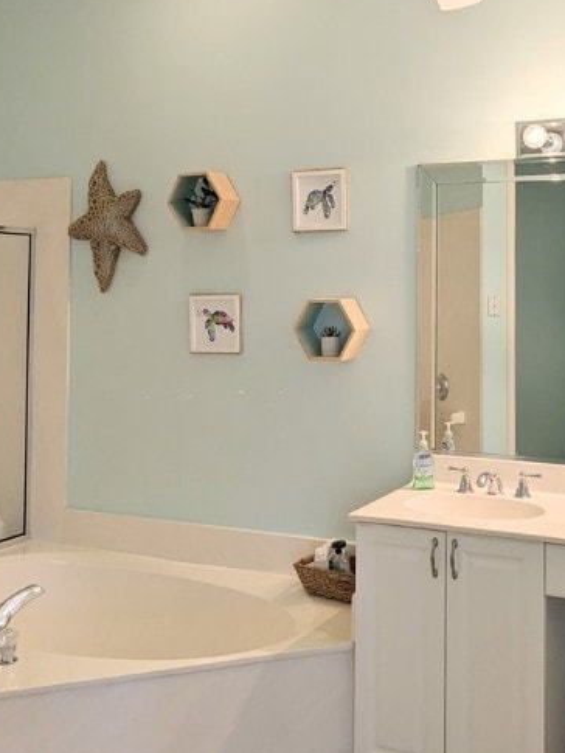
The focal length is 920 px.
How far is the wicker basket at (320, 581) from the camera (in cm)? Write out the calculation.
Edge pixels: (297, 577), (354, 577)
True size: about 19.3 cm
Size in the image = 354 - 297 = 57 px
Depth = focal length * true size / size in the image = 920 * 19.3 / 57 = 311.5 cm
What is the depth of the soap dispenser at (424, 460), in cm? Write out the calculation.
Edge pixels: (422, 430), (422, 490)
True size: about 19.7 cm
Size in the image = 490 - 430 = 60 px
Depth = focal length * true size / size in the image = 920 * 19.7 / 60 = 302.1 cm
